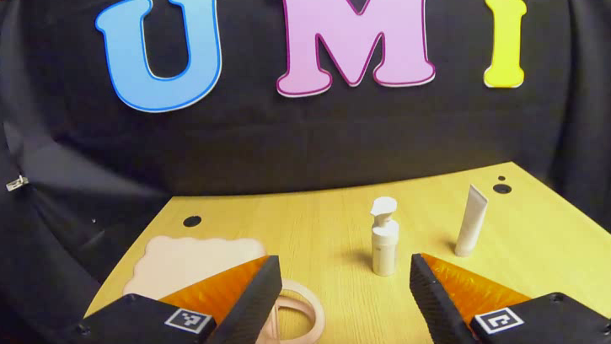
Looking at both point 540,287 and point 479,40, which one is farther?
point 479,40

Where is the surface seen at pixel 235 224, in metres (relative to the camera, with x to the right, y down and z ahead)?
(-0.177, 0.151, 0.659)

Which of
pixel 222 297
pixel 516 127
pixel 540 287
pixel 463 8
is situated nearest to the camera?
pixel 222 297

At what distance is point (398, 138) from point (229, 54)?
0.460 meters

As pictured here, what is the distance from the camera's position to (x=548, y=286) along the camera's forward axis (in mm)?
300

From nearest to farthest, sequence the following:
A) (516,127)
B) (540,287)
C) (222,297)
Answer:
1. (222,297)
2. (540,287)
3. (516,127)

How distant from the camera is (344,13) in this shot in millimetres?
473

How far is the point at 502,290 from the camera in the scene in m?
0.087

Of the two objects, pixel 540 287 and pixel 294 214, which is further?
pixel 294 214

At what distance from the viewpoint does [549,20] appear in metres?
0.426

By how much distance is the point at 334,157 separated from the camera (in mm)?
679

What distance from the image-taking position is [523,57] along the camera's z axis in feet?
1.660

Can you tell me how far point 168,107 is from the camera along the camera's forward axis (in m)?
0.574

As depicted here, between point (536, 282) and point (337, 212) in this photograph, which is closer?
point (536, 282)

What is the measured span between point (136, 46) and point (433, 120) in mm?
758

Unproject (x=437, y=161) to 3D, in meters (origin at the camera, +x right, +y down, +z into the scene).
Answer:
(0.358, -0.025, 0.685)

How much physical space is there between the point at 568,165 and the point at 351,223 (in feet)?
2.706

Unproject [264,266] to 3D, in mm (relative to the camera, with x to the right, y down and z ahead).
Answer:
(-25, 60, 144)

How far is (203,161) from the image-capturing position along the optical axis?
68.8 centimetres

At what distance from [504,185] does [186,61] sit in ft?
2.903

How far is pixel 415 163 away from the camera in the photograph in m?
0.689

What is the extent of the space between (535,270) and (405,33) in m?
0.633

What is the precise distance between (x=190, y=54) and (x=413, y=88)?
519 millimetres
